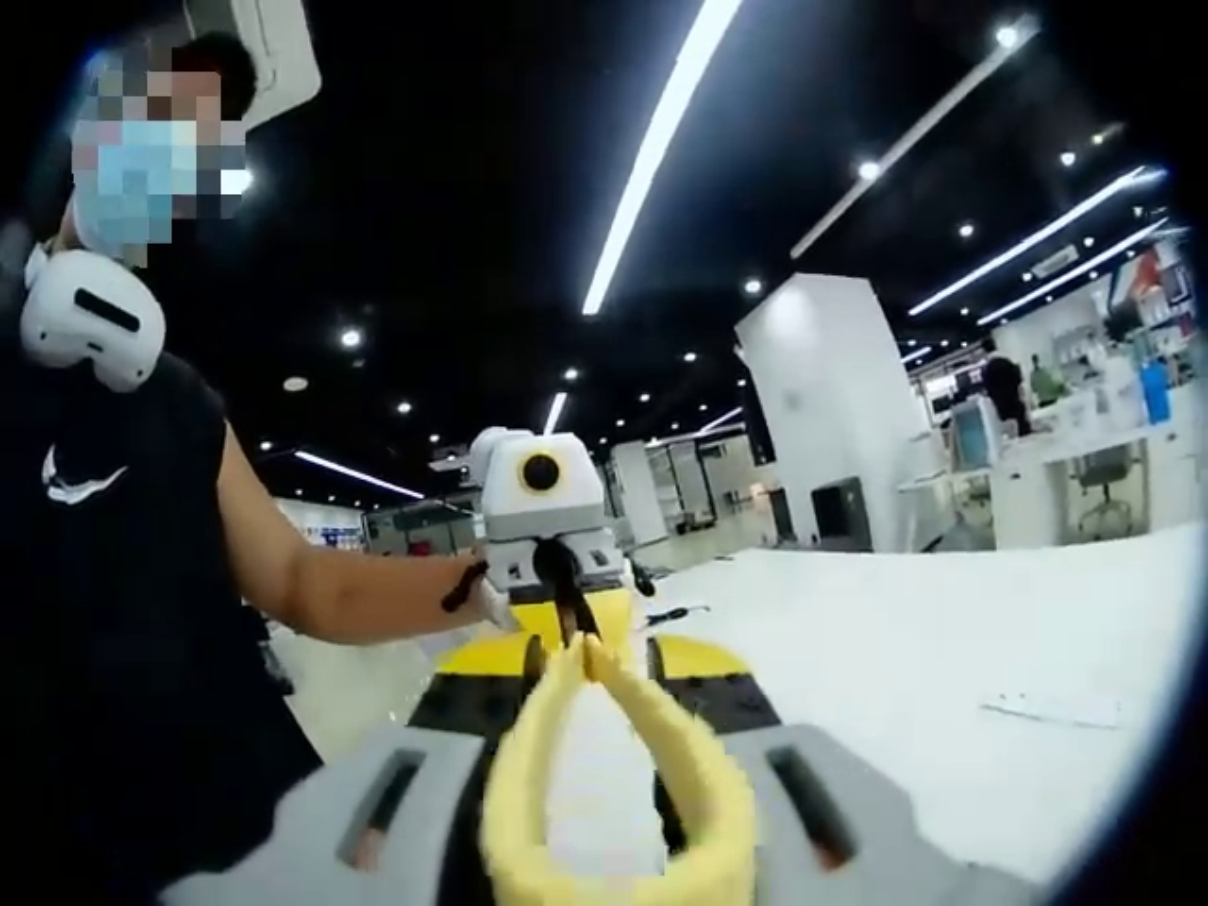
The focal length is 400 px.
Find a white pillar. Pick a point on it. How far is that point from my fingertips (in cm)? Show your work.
Where the fingertips would meet: at (629, 623), depth: about 12.8 cm
White pillar: at (631, 467), depth: about 587.0 cm
Forward = object depth - fingertip depth = 587.0 - 12.8 = 574.2 cm
Right of the fingertips: about 51.3 cm
Down from the fingertips: about 2.0 cm
Total distance = sqrt(forward^2 + right^2 + down^2) = sqrt(574.2^2 + 51.3^2 + 2.0^2) = 576.5 cm
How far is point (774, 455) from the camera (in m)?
3.46
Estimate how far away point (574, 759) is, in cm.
53.2
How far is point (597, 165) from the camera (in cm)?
170.8
